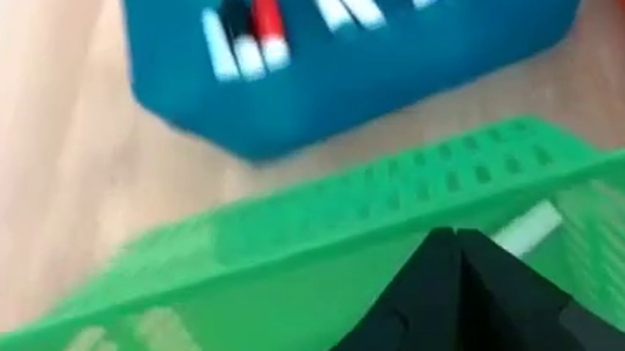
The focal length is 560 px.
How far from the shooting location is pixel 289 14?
0.934 ft

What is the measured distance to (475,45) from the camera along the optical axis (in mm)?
212

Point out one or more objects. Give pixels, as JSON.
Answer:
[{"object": "pale marker", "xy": [528, 230]}, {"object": "green bin", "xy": [359, 249]}]

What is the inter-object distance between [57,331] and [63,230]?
0.466 ft

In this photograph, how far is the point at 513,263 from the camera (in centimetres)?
8.5

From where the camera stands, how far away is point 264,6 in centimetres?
28.2

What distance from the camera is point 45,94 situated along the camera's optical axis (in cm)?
32.9

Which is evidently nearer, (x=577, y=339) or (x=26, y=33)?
(x=577, y=339)

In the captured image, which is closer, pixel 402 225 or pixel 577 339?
pixel 577 339

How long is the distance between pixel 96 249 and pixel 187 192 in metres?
0.049

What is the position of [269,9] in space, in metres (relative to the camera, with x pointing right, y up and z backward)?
(-0.021, 0.082, -0.280)

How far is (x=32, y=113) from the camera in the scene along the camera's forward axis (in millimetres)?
326

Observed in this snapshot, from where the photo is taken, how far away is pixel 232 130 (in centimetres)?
23.0

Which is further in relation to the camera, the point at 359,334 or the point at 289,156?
the point at 289,156

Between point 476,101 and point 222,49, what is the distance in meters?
0.127

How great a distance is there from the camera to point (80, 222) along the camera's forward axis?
0.284m

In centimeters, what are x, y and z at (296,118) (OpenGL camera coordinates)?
(-0.6, 2.3, -23.1)
